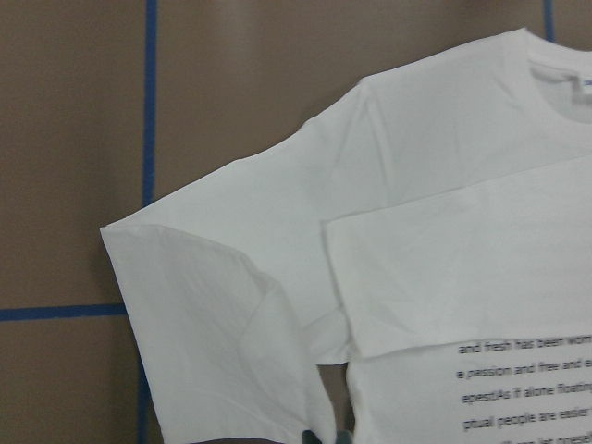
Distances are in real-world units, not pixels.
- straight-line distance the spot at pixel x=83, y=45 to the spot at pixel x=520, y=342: 19.0 inches.
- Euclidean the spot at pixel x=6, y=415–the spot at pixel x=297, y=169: 12.5 inches.
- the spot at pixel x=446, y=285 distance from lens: 15.8 inches.
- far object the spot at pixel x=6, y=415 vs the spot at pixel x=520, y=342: The spot at pixel x=520, y=342.
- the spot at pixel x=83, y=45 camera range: 14.9 inches.
